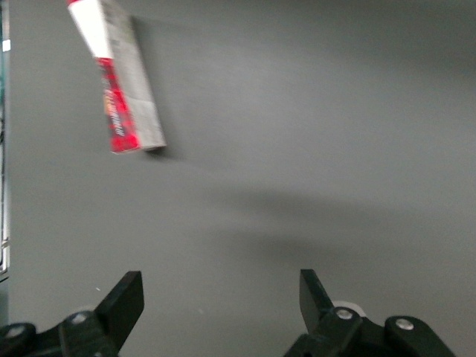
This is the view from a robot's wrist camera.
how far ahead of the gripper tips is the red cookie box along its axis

249 millimeters from the fingertips.

